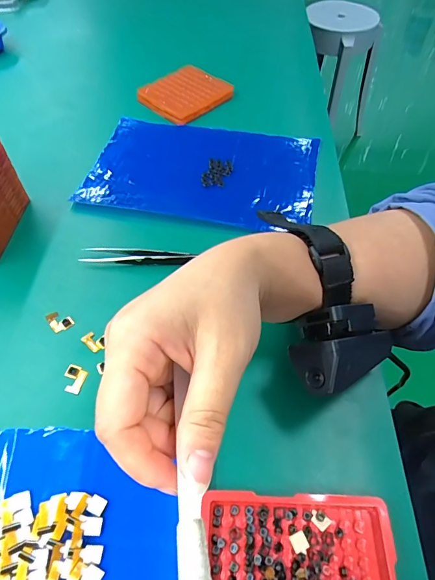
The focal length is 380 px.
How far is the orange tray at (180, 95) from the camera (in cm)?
45.5
